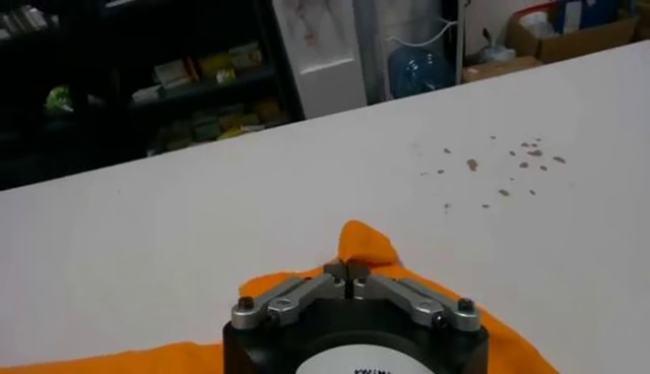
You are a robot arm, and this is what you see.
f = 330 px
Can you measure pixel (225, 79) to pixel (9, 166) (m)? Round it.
0.84 meters

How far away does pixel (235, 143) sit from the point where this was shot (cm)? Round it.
43 centimeters

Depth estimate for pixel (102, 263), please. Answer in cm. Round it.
31 centimeters

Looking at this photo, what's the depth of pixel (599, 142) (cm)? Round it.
29 centimeters

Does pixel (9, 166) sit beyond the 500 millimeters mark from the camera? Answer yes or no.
yes

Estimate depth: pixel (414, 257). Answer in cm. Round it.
25 centimeters

